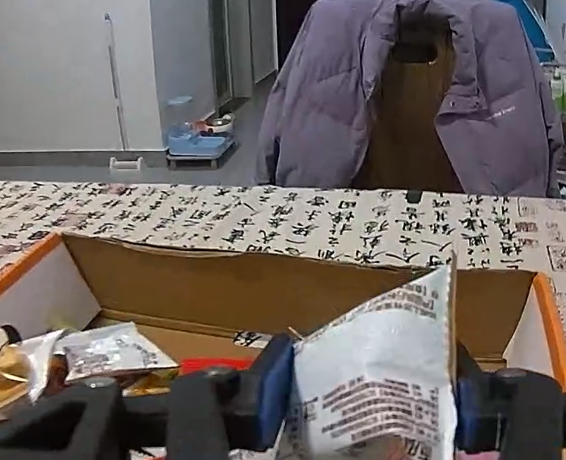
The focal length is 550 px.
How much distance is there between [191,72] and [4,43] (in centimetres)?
115.5

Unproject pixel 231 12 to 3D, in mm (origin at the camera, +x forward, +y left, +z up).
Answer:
(3710, 404, 1548)

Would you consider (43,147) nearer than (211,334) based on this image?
No

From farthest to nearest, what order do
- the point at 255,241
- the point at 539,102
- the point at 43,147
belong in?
the point at 43,147, the point at 539,102, the point at 255,241

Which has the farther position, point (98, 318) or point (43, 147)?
point (43, 147)

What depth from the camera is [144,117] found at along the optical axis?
278.3cm

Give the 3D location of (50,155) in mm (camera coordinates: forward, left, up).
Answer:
(2989, 1378, 425)

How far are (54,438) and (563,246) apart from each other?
466 millimetres

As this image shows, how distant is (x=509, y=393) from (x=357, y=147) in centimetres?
101.9

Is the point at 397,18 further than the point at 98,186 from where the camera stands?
Yes

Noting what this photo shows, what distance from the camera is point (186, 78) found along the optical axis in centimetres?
305.8

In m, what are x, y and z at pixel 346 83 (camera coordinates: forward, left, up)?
(1.048, -0.122, 0.289)

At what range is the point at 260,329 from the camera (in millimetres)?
360

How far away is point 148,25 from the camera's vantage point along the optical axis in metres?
2.552

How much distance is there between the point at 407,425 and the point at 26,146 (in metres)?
3.349

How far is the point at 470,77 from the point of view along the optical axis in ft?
3.143

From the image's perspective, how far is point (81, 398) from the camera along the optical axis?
3.36 inches

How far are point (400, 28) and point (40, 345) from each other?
3.102 ft

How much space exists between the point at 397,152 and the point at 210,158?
1796 millimetres

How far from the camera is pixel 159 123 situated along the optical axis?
2782mm

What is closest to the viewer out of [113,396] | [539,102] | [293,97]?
[113,396]

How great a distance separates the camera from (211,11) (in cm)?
334.3

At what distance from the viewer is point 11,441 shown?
7.3 centimetres
